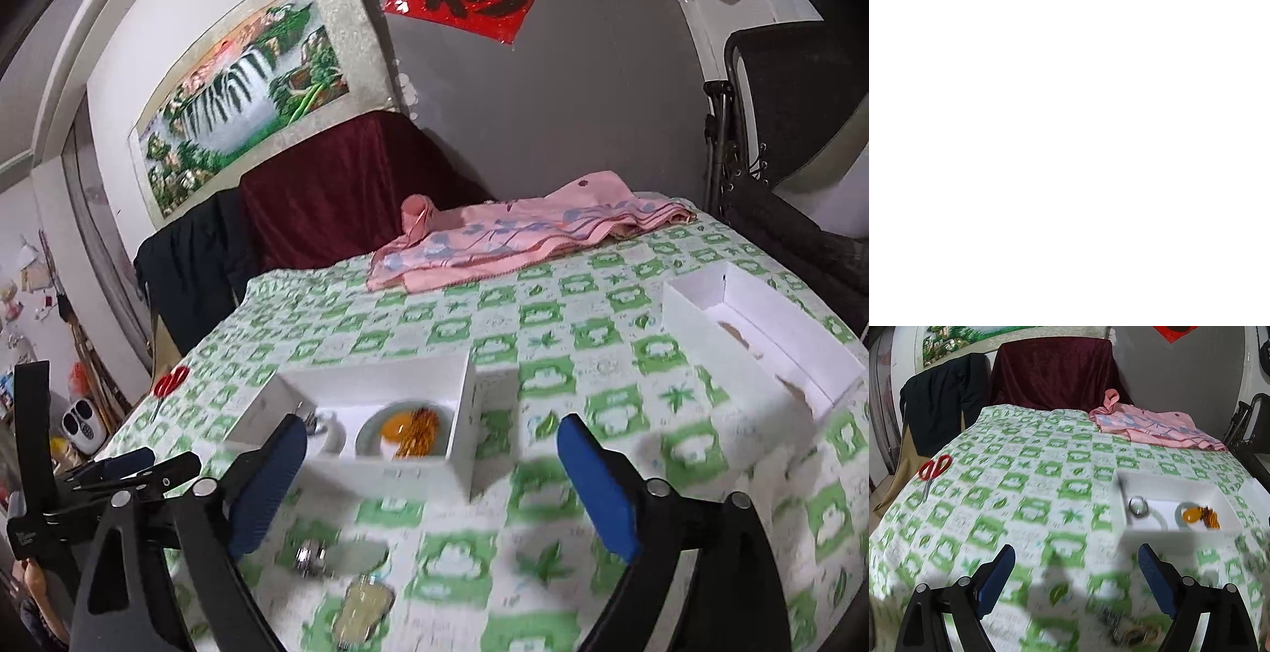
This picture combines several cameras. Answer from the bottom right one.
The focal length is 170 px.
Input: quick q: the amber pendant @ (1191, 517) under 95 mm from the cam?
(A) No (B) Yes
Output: A
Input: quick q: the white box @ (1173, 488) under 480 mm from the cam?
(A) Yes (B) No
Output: A
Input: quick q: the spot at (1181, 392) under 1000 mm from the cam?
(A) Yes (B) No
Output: A
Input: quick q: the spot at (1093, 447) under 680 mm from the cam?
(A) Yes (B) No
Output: A
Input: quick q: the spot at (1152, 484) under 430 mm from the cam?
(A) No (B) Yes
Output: B
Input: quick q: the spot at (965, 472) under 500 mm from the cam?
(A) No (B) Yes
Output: B
